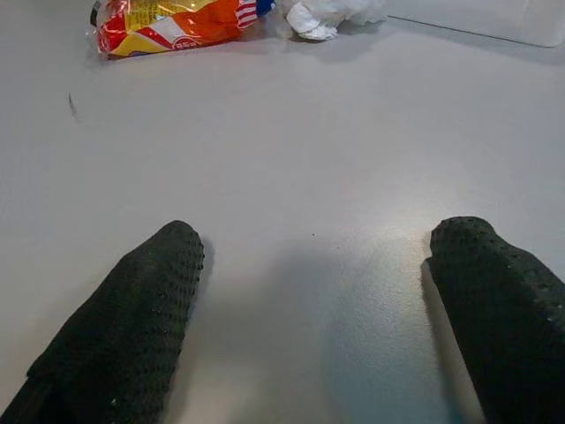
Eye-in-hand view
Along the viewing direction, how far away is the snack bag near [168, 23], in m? Around 0.217 metres.
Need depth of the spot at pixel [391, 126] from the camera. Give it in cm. Around 14.7 centimetres.
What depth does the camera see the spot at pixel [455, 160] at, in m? Around 0.132 metres.
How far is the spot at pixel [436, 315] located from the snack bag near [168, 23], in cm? Around 21.7 centimetres.
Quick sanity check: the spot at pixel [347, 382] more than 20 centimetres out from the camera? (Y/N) N.
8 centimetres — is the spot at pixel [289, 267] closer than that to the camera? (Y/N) N.
